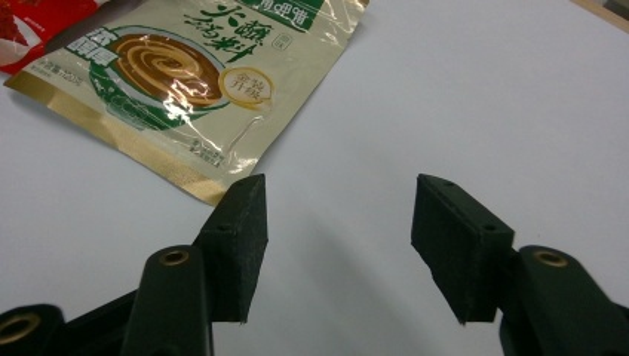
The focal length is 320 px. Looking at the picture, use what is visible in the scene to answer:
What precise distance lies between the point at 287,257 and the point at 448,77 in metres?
0.163

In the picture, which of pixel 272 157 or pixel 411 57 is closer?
pixel 272 157

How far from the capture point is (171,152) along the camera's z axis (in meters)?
0.146

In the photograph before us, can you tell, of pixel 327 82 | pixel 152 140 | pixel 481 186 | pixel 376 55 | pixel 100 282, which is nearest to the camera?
pixel 100 282

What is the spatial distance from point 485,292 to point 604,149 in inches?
7.86

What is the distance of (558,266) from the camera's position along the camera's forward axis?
6.3 cm

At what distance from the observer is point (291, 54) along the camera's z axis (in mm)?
197

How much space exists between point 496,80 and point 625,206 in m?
0.105

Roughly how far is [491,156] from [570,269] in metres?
0.136

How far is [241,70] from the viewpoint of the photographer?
173 mm

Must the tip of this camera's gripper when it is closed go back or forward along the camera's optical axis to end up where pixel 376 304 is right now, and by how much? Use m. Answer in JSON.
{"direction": "forward", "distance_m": 0.019}

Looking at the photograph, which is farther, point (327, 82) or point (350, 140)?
point (327, 82)

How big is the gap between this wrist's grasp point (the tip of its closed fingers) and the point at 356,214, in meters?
0.042

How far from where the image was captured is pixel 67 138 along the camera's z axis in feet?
0.483

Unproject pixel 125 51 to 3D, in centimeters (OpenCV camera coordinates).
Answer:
(-9.3, -6.2, 15.7)

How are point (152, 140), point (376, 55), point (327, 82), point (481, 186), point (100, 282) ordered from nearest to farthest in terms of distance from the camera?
point (100, 282), point (152, 140), point (481, 186), point (327, 82), point (376, 55)

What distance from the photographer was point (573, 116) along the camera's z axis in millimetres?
214

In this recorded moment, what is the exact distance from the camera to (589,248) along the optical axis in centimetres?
16.1

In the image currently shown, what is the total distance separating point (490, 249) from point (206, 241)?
2.38 inches

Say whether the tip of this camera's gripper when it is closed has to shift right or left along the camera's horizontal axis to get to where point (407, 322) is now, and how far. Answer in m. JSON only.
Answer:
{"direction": "right", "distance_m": 0.029}

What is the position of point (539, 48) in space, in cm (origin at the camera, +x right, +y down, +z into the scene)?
(17.7, -10.2, 25.1)

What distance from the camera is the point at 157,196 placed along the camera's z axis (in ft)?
0.461

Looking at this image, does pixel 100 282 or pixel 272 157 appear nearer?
pixel 100 282

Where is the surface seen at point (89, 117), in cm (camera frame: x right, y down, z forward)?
(-10.3, -2.8, 14.8)

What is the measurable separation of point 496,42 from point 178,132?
24.0 cm

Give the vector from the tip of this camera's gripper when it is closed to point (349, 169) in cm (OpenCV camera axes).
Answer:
(0.9, -1.0, 5.1)

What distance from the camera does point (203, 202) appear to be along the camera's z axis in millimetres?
142
